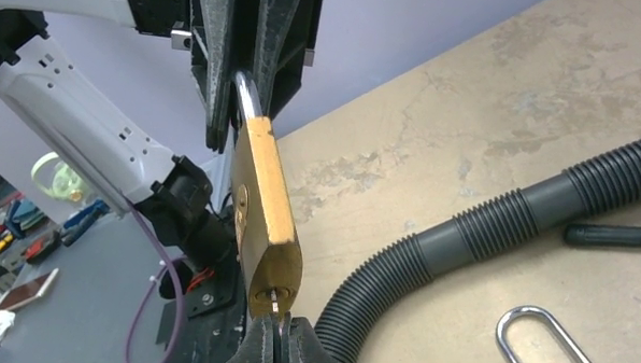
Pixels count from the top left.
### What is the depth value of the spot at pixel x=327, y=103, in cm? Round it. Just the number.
83

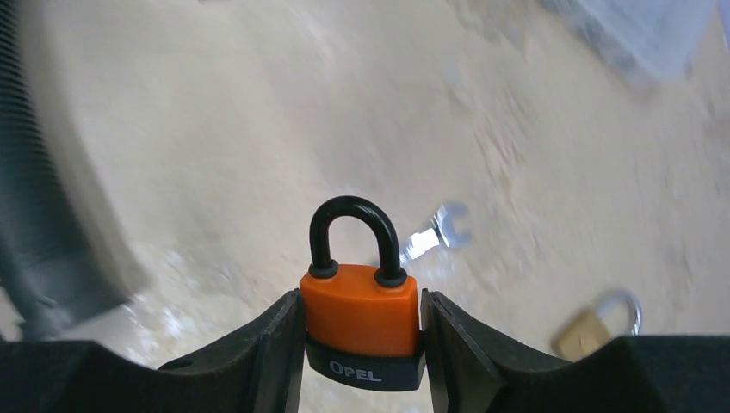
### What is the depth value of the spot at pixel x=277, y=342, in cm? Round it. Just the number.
9

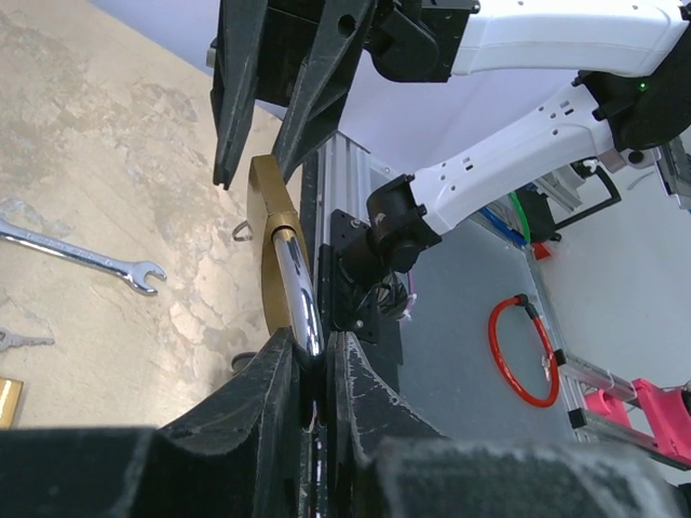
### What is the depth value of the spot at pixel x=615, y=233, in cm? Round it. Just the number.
279

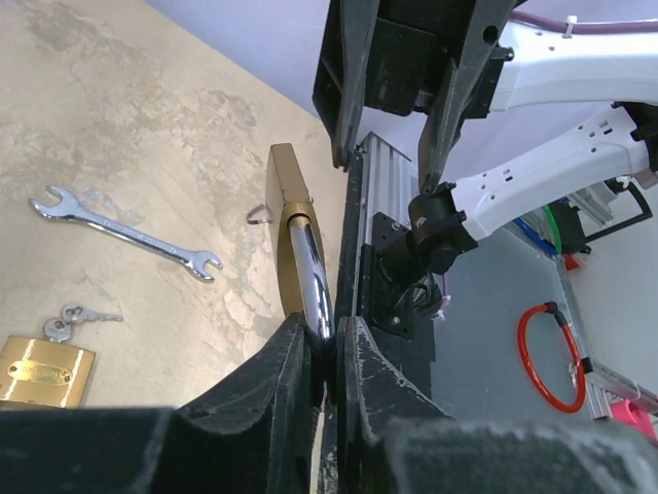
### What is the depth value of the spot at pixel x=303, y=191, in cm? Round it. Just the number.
15

